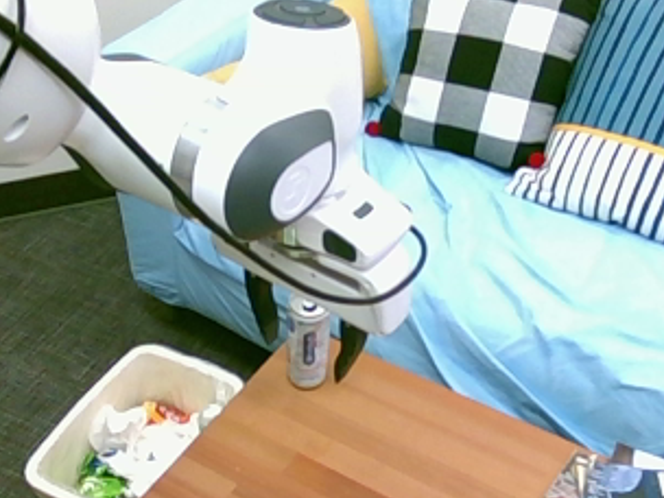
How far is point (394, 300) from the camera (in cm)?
71.5
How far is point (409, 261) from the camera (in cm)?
71.5
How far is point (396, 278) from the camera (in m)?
0.706
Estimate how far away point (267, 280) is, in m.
0.815
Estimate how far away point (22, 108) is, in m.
0.369
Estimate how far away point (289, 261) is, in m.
0.761
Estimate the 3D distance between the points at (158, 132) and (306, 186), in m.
0.107
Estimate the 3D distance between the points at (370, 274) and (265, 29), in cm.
20.2
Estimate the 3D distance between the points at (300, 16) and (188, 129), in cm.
11.0
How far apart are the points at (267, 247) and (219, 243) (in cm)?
6.3
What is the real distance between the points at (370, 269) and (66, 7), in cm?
37.4
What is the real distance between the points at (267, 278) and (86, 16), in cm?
45.1
